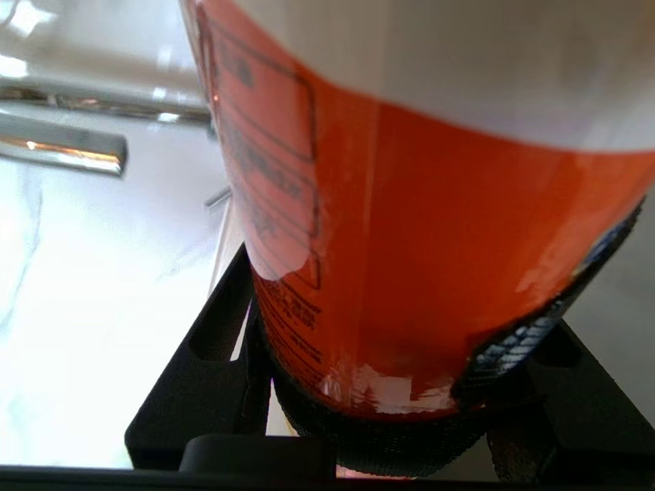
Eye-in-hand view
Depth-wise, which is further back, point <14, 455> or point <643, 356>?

point <14, 455>

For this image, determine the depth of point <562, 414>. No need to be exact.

7 centimeters

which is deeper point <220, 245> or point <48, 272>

point <220, 245>

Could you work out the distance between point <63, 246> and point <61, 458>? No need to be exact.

37 centimeters

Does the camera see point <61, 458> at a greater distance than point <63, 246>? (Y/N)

Y

